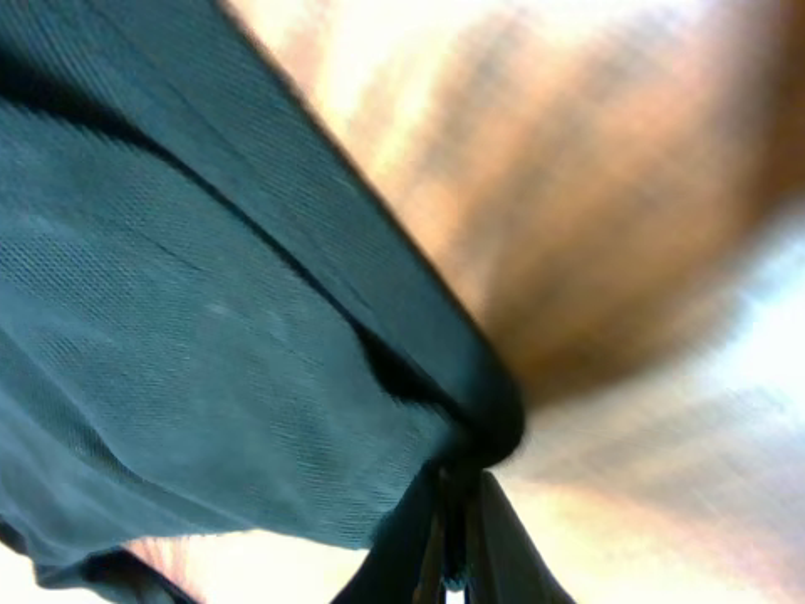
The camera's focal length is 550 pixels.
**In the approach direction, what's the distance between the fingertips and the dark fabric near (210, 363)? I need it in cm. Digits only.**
1.8

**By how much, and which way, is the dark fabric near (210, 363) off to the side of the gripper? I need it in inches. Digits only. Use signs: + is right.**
-1.8

